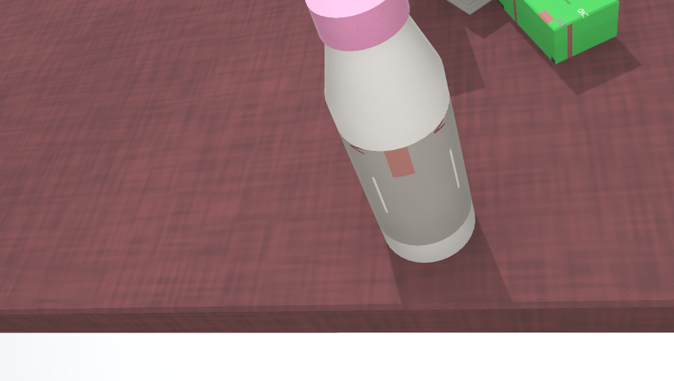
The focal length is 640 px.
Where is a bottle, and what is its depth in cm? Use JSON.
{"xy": [397, 124], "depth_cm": 21.0}
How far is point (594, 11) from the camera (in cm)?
30.9
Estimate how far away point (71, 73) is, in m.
0.45
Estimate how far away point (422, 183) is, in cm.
23.6
